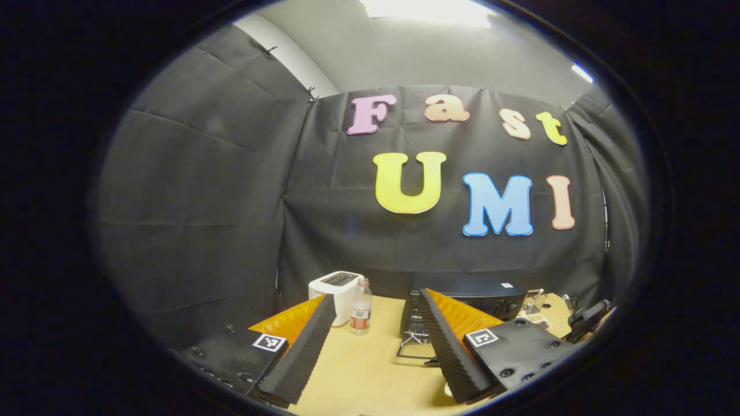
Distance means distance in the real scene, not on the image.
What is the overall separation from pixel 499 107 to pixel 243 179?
147.1cm

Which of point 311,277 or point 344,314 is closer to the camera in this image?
point 344,314

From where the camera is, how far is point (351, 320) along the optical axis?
48.9 centimetres

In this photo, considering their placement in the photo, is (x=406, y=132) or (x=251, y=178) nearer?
(x=251, y=178)

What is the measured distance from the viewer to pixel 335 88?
7.180 ft

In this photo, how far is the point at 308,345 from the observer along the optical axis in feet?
0.229

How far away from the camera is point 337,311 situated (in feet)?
1.690

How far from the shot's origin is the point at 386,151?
909 mm

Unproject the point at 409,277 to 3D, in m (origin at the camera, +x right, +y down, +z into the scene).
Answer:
(0.177, 0.343, 0.789)

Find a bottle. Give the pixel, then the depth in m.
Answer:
(361, 314), 0.474 m

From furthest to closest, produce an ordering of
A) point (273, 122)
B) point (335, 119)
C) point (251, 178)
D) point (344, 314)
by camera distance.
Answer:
point (335, 119), point (273, 122), point (251, 178), point (344, 314)

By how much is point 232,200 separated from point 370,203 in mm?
648

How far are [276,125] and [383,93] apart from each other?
72.6 cm

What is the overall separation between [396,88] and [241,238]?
1362 mm

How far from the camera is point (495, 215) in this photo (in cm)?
69.8

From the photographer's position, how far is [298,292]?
0.914 m

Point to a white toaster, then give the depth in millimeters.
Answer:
[335, 289], 527 millimeters

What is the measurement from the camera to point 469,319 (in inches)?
3.21

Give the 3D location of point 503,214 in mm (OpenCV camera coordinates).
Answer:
(605, 14, 686)

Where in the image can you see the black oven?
[474,303]
